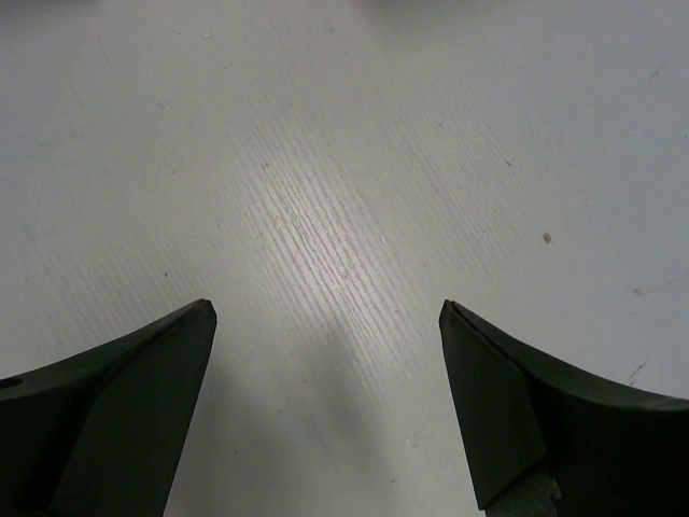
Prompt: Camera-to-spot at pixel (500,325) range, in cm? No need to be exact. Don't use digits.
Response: Twenty-six centimetres.

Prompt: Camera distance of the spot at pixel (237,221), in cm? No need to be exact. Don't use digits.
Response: Twenty-five centimetres.

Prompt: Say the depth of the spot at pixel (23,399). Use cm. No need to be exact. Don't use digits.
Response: Six centimetres.

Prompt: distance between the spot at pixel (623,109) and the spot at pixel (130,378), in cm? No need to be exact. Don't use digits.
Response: Thirty-five centimetres.

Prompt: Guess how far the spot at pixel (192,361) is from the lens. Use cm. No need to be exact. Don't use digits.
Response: Thirteen centimetres.

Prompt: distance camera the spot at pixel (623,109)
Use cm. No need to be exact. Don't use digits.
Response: Thirty centimetres.

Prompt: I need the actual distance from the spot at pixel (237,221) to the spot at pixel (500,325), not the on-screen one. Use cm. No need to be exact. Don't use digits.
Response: Seventeen centimetres.

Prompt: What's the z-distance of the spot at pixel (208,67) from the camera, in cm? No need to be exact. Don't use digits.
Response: Twenty-six centimetres.

